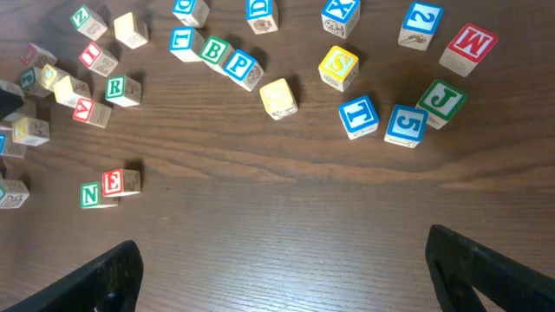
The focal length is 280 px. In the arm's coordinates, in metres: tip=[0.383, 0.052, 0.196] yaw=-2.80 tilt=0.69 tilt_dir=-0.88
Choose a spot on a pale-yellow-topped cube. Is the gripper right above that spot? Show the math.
Pale-yellow-topped cube: pixel (279, 98)
Going straight down, the gripper lands at: (330, 230)
Offset right in the image ≈ -0.044 m
Offset up in the image ≈ 0.133 m
Image right, in the arm's axes = (cos(yaw), sin(yaw)) = (cos(-2.80), sin(-2.80)) = (-0.942, -0.335)
Image up, in the arm's axes = (-sin(yaw), cos(yaw)) = (0.335, -0.942)
Move = offset right × image right + offset up × image up = -0.044 × (-0.942, -0.335) + 0.133 × (0.335, -0.942) = (0.086, -0.111) m
Goal = tip + move = (0.383, 0.052) + (0.086, -0.111) = (0.469, -0.059) m
Length of the move = √(0.086² + (-0.111)²) = 0.140 m
Lined up (within 0.02 m)? 0.140 ≥ 0.02, so no
